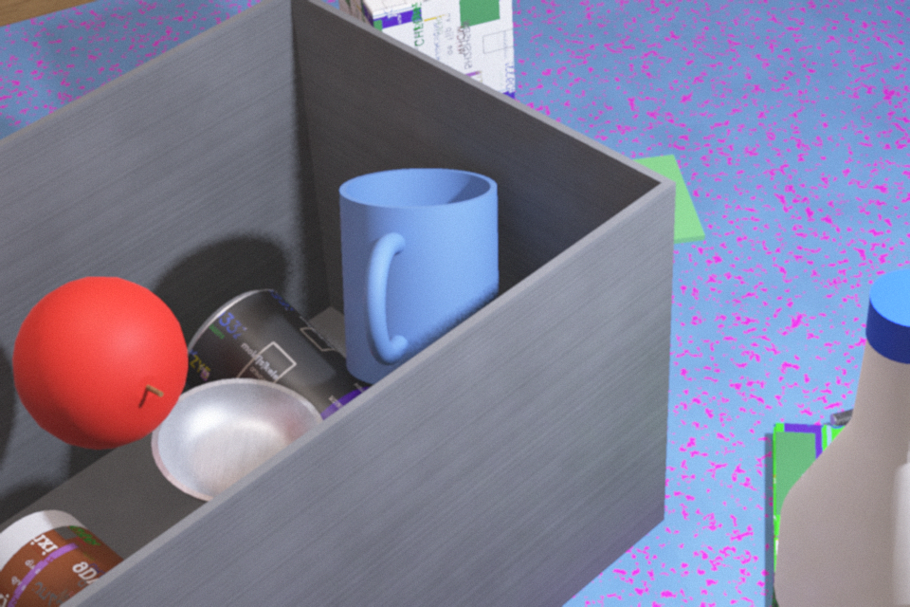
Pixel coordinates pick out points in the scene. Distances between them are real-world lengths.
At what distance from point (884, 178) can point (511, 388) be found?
1.531 feet

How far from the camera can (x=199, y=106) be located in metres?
0.939

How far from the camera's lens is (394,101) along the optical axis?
930 millimetres

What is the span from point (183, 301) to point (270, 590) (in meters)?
0.305

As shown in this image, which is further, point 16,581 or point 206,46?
point 206,46

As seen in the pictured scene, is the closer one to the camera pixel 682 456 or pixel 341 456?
pixel 341 456

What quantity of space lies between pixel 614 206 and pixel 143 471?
318 millimetres

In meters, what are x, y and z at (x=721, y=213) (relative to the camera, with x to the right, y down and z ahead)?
(0.167, -0.056, 1.143)

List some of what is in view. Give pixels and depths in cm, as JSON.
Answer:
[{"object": "bowl", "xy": [227, 433], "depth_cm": 87.0}]

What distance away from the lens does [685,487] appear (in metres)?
0.968

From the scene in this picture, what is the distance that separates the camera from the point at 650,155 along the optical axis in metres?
1.194

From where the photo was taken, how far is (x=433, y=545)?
0.797m

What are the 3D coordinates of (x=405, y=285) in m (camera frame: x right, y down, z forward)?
(-0.023, -0.008, 0.848)

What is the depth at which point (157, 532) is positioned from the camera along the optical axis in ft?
3.147

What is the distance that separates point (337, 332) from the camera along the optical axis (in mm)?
1072

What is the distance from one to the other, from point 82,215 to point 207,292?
111mm

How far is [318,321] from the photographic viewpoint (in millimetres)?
1081

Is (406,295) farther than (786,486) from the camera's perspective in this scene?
No
